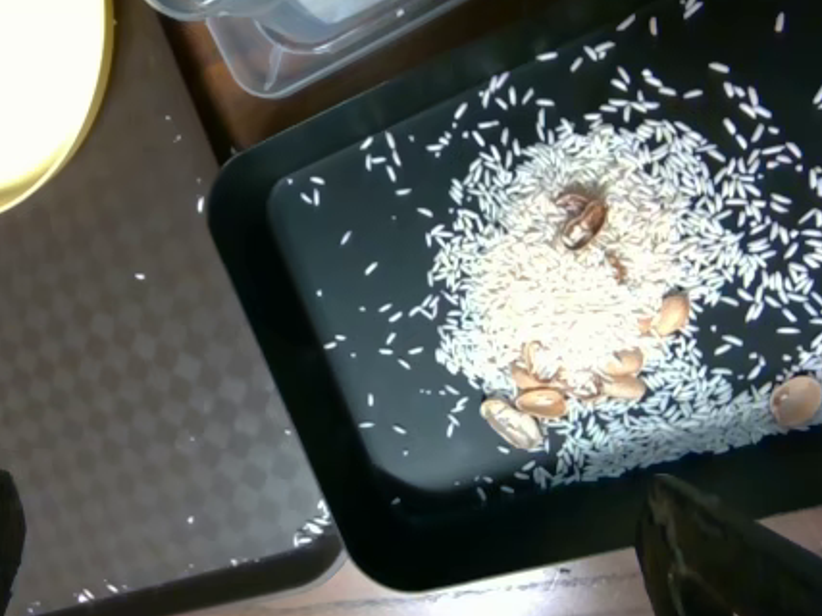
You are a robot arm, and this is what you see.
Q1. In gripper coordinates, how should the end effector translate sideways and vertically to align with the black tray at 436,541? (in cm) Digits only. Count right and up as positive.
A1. +4.9, -13.9

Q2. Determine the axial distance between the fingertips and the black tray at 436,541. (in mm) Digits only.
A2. 133

